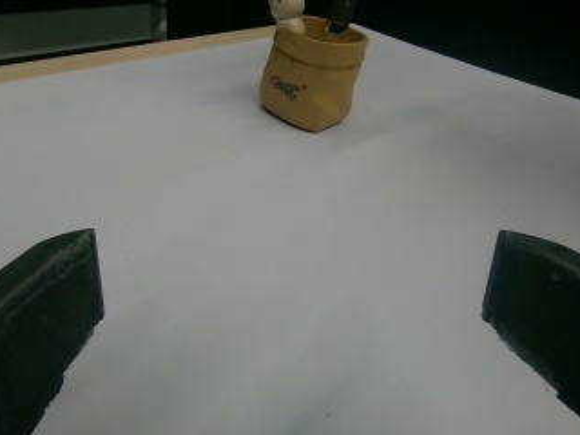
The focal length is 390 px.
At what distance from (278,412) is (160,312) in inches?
2.81

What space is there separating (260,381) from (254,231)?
96 mm

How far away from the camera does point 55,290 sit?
0.064m

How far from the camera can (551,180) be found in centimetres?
36.4

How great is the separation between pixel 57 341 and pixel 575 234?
13.60 inches

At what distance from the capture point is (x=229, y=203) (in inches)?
10.16

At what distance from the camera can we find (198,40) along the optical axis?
0.565 m

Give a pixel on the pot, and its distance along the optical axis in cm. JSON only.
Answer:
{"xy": [312, 77], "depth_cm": 32.0}

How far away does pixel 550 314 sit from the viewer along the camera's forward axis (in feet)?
0.256

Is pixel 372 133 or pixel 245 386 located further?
pixel 372 133

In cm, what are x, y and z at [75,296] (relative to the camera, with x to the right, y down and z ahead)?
(-4.0, 1.5, 7.0)

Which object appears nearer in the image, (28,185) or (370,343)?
(370,343)

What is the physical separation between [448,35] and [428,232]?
52.6 cm

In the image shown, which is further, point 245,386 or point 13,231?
point 13,231

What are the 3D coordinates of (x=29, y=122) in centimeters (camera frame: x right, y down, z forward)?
(-20.2, -7.4, 28.8)

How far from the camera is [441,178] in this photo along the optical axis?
333 millimetres

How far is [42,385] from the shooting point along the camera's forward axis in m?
0.060

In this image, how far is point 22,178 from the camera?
23.8cm
